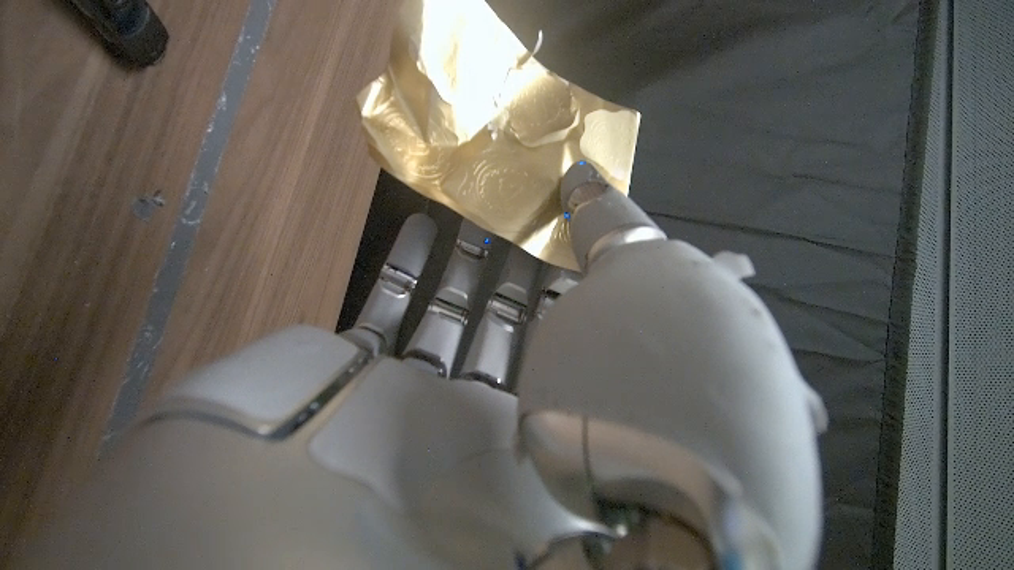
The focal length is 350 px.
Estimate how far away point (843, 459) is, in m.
0.54
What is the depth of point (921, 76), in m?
0.59
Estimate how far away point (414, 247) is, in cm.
13.5
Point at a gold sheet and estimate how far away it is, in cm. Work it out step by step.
Pixel: (482, 135)
Edges: (444, 203), (538, 62)
Span in the image = sqrt((538 - 444)^2 + (203 - 62)^2) = 169 px
Real span ≈ 6.3 cm
Depth = focal length * real span / span in the image = 350 * 6.3 / 169 = 13.0 cm
